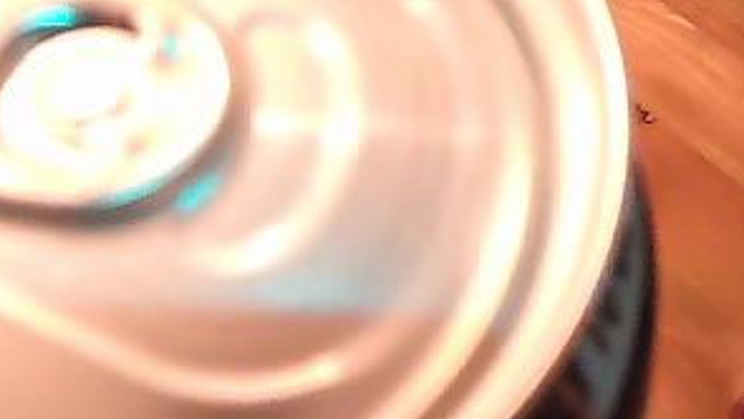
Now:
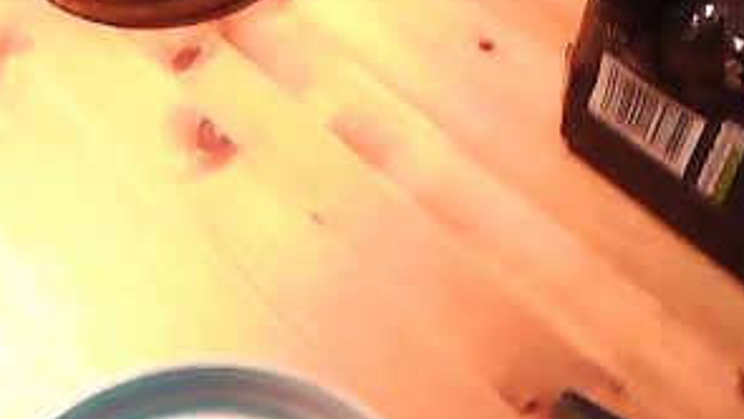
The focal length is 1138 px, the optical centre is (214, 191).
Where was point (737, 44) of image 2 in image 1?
out of view
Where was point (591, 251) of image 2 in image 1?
out of view
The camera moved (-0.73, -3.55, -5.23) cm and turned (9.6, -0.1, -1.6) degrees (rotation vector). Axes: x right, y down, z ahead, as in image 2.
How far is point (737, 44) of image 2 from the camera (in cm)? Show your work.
Same point in image 1: out of view, so can't triangulate
Depth by eye ≈ 48.7 cm
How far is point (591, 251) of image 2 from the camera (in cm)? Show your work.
Same point in image 1: out of view, so can't triangulate
Depth by eye ≈ 56.1 cm
